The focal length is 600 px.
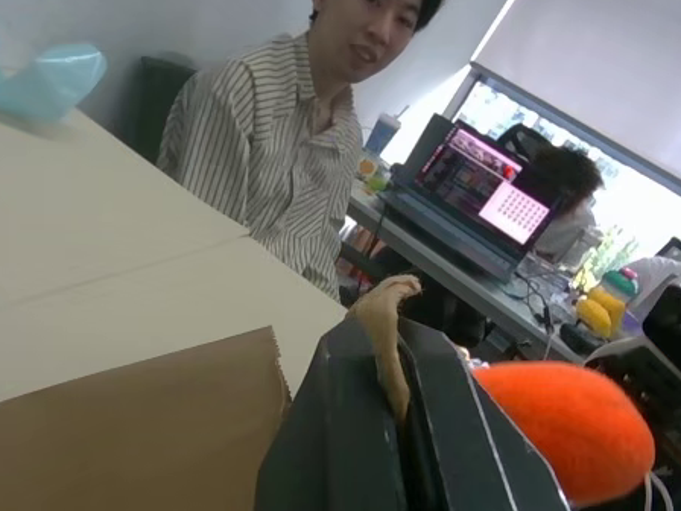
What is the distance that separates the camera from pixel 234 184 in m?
0.99

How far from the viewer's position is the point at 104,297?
485 mm

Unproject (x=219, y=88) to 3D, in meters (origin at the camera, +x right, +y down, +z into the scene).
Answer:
(-0.188, -0.257, 0.935)

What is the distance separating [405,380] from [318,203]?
1.04 metres

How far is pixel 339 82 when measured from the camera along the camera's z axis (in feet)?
3.35

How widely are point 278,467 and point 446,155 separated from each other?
1.52 meters

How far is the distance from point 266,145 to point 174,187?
23.9cm

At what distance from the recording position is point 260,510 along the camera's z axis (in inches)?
2.44

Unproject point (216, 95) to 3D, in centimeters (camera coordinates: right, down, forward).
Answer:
(-19.3, -24.8, 93.5)

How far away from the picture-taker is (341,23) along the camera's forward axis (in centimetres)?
96.1

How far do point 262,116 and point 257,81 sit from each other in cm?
5.4

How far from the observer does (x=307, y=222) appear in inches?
43.46

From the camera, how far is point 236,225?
789 mm

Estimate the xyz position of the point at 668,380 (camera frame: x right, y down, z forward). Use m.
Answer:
(0.142, 0.055, 0.263)

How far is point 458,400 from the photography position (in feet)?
0.23

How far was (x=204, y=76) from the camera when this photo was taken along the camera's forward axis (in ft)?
3.19

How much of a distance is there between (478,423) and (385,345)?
0.048 ft
